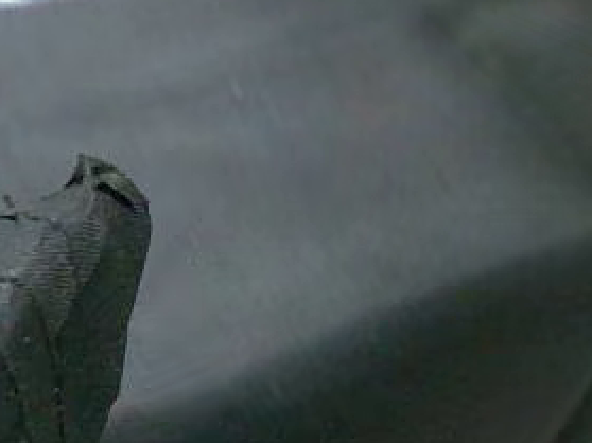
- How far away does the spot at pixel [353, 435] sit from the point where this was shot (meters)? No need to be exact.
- 0.17 m.
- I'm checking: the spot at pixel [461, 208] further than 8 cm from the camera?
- Yes.
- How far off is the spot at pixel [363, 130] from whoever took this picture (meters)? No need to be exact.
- 0.18 m.
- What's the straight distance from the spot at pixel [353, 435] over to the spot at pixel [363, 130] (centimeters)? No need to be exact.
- 6 cm.
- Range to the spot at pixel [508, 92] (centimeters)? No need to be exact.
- 19 cm.
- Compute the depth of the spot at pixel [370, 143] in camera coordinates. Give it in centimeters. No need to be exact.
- 18 cm.
